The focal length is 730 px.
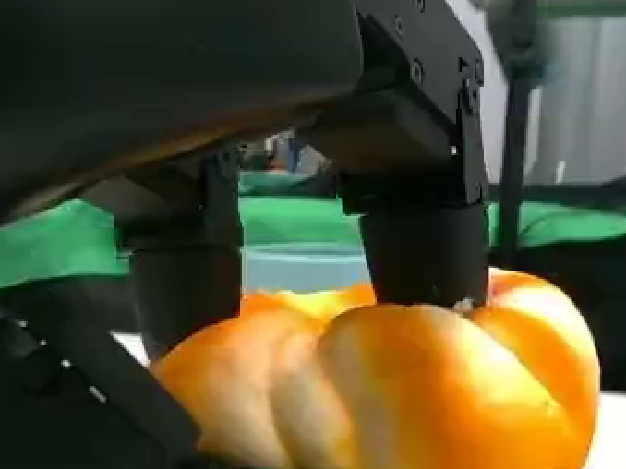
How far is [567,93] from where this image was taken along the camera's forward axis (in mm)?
1563

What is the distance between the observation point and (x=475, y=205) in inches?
5.58

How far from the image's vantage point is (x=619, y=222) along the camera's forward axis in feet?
2.399

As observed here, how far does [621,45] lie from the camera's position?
1590mm

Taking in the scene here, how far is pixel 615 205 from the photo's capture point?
94.7cm

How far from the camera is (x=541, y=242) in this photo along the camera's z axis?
748mm

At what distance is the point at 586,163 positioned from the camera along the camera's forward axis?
62.69 inches

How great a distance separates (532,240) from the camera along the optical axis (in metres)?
0.760

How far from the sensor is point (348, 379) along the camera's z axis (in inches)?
4.66
